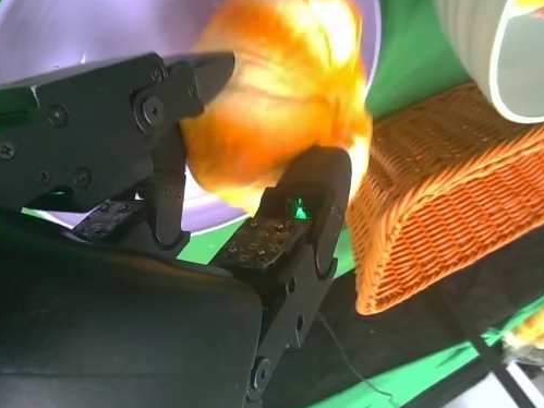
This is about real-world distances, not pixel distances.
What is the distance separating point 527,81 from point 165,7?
0.20m

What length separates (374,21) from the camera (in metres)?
0.22

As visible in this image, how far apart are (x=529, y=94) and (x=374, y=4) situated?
0.10 m

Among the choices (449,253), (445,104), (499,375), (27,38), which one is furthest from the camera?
(499,375)

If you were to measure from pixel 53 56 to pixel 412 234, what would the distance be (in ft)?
1.12

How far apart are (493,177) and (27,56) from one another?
43.2 cm

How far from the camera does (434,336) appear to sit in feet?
2.75

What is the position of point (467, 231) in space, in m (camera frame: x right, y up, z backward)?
(0.194, -0.028, -0.420)

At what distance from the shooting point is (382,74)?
281 mm

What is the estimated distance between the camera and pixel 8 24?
0.16 metres

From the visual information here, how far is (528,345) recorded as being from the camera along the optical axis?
0.97 m

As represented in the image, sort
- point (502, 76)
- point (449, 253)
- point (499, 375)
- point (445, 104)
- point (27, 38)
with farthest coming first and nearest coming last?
point (499, 375) → point (449, 253) → point (445, 104) → point (502, 76) → point (27, 38)

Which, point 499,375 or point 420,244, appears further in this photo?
point 499,375

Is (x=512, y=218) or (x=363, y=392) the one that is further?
(x=363, y=392)

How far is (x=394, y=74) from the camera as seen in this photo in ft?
0.94

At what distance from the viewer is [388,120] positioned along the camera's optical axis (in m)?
0.32

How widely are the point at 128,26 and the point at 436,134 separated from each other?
0.21 m

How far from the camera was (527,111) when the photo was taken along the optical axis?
22.4 cm

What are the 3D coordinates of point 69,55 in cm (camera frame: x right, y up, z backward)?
(-8.5, 6.3, -17.5)

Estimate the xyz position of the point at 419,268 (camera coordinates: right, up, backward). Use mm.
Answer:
(139, -61, -403)

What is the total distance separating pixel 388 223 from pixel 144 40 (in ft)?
0.55

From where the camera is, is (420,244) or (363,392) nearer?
(420,244)

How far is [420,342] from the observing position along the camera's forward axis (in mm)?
835
